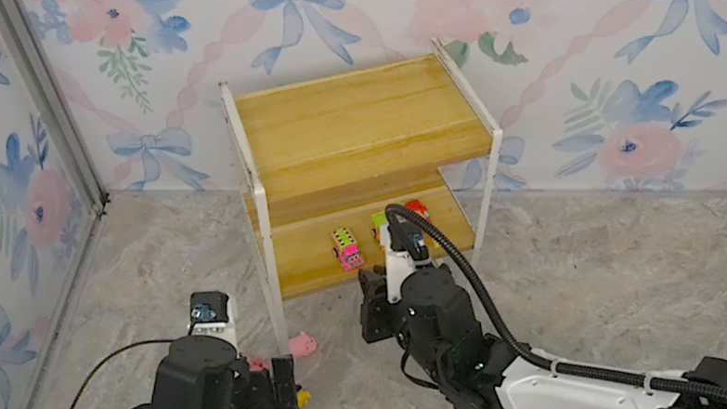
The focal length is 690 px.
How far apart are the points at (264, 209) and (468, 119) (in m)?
0.282
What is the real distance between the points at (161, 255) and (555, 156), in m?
0.695
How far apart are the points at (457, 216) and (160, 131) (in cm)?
53.5
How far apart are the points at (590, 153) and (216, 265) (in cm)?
66.9
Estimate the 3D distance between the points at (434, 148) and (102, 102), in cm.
60.8
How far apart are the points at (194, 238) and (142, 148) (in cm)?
18.3
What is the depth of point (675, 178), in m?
1.251
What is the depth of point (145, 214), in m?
1.220
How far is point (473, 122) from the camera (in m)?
0.853
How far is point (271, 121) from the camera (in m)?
0.857
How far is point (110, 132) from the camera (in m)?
1.165
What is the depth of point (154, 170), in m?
1.231
